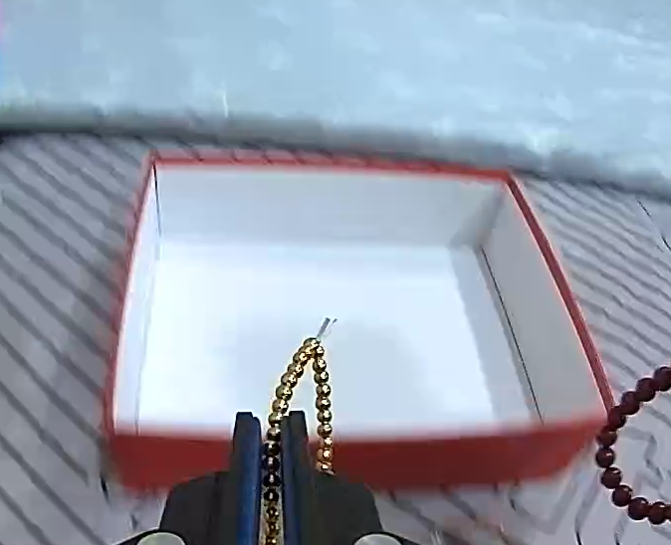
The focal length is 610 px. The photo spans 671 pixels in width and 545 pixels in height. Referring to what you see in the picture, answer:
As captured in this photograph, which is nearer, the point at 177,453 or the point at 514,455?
the point at 177,453

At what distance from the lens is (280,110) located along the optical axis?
44.8cm

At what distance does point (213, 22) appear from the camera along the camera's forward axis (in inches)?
21.19

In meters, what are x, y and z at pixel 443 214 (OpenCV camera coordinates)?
(0.071, -0.038, 0.397)

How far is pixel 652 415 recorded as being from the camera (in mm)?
343

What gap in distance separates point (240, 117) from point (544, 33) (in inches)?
16.71

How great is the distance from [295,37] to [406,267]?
268mm

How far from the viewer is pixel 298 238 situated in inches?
15.64

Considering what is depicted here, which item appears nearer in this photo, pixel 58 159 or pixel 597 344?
pixel 597 344

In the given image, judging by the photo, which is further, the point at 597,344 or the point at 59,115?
the point at 59,115

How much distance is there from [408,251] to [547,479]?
177 mm

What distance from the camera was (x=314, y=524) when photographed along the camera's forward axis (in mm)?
81

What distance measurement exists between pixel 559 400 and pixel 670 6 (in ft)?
3.257

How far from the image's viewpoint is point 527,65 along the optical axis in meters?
0.584

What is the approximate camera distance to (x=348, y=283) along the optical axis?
0.381m

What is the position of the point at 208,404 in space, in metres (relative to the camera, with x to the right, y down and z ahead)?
(-0.065, 0.068, 0.307)

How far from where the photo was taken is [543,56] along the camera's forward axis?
0.611m

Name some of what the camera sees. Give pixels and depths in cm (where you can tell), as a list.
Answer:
- gold bead chain (314, 381)
- red bracelet (636, 410)
- blue pillow (368, 21): 59.0 cm
- open red box (558, 311): 31.9 cm
